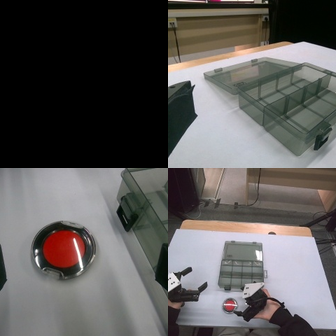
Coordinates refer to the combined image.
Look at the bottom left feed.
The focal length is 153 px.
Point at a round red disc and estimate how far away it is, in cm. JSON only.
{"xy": [63, 249], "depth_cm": 14.6}
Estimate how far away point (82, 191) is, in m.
0.19
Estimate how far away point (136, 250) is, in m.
0.15
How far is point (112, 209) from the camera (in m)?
0.18
